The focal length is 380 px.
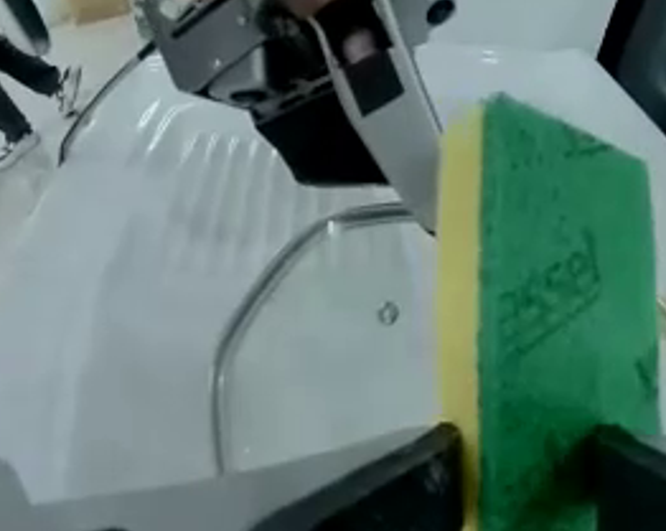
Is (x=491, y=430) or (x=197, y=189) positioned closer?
(x=491, y=430)

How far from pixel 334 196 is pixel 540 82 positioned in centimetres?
23.0

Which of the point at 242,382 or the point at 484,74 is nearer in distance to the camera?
the point at 242,382

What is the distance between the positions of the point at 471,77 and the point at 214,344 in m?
0.31

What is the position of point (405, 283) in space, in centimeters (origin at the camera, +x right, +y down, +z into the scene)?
(5.0, 1.3, 27.4)

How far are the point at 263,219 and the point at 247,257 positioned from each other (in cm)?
3.3

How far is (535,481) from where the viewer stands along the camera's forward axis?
0.298 ft

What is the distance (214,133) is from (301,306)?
17.9cm

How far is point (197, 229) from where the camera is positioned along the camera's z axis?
0.983 feet

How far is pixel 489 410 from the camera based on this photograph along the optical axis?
0.09 m

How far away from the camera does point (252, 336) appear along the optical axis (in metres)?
0.28

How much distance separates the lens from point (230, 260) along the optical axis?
0.29 m

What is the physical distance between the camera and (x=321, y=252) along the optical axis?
290 millimetres

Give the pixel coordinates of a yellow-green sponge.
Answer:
(542,313)

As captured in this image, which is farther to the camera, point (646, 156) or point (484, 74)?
point (484, 74)

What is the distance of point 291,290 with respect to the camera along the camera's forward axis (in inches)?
11.00

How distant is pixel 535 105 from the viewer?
301 mm

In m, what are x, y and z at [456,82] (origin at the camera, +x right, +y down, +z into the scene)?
(0.104, -0.175, 0.330)
